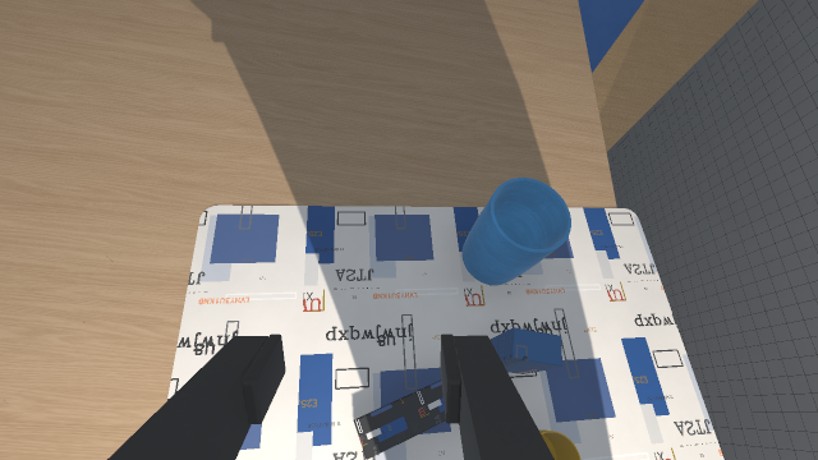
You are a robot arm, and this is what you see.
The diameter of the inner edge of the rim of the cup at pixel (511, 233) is 6.6 cm.
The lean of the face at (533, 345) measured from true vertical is 90 deg.
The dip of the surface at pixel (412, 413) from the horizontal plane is 0 deg.
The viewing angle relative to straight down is 26 deg.
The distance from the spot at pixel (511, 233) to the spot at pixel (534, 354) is 15.1 cm.
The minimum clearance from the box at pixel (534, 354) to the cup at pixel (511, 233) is 5.7 cm.
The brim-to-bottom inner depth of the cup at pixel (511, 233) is 10.0 cm.
